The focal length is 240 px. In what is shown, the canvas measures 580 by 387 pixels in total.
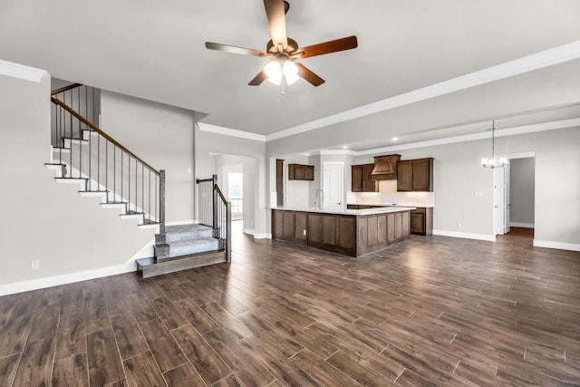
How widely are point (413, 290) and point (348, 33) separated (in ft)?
10.8

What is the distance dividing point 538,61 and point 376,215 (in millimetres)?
3501

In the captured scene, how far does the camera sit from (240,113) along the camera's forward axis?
16.8 ft

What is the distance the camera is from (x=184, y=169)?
5785 millimetres

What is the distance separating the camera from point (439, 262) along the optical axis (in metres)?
4.64

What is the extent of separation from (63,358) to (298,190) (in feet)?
25.2

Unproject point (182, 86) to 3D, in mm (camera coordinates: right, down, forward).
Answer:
(-1695, -1688, 3859)

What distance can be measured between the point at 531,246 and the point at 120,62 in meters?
8.93

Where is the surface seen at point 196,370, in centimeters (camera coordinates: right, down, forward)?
(-72, 135, 187)

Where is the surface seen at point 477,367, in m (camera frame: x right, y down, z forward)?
(1.45, 1.35, 1.90)

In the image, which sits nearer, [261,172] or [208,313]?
[208,313]

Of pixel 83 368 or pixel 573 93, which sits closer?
pixel 83 368

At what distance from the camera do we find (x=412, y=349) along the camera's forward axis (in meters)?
2.12

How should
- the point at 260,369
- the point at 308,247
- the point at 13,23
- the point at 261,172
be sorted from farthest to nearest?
1. the point at 261,172
2. the point at 308,247
3. the point at 13,23
4. the point at 260,369

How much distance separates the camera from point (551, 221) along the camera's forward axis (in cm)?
572

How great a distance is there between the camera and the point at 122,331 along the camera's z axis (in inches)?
94.0

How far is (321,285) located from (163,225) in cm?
289

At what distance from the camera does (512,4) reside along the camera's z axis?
2148mm

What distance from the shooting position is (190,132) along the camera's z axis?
5887mm

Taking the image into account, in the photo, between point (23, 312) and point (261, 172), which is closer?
point (23, 312)

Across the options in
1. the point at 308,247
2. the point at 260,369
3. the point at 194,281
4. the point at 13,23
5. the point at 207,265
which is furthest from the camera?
the point at 308,247

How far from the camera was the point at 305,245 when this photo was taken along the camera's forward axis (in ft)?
20.0

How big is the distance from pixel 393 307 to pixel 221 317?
6.46ft
